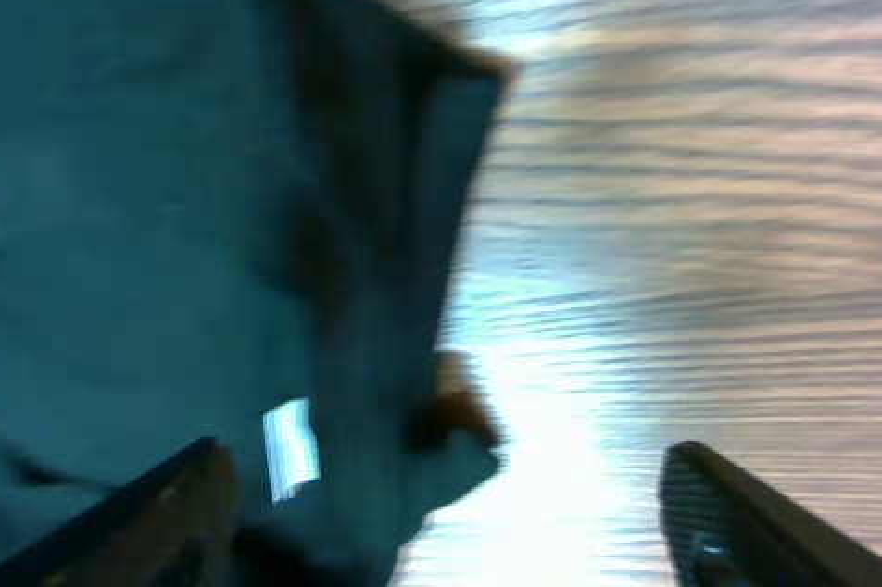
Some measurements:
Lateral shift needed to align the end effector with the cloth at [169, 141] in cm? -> 7.6 cm to the left
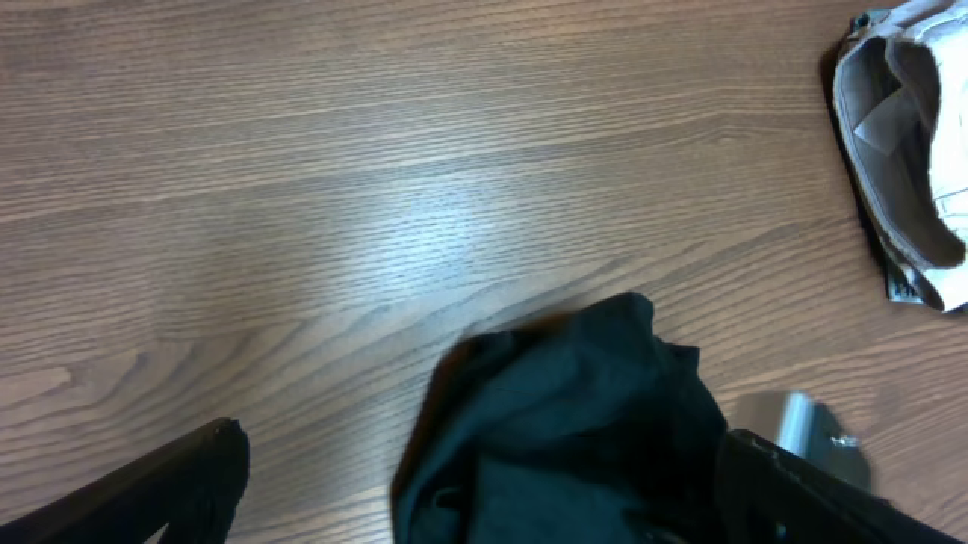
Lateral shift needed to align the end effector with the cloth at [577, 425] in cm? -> 6.0 cm to the right
